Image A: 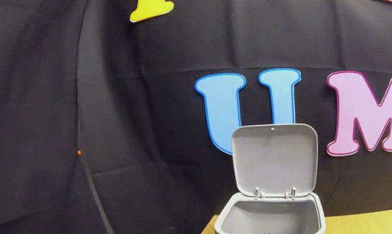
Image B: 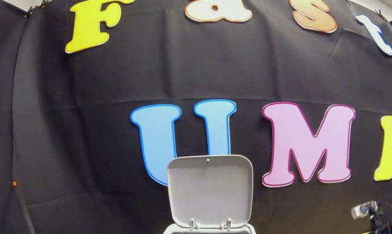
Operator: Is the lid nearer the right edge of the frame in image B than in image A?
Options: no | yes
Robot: no
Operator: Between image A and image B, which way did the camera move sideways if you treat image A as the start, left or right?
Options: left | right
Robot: right
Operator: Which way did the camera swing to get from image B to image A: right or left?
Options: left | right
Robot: left
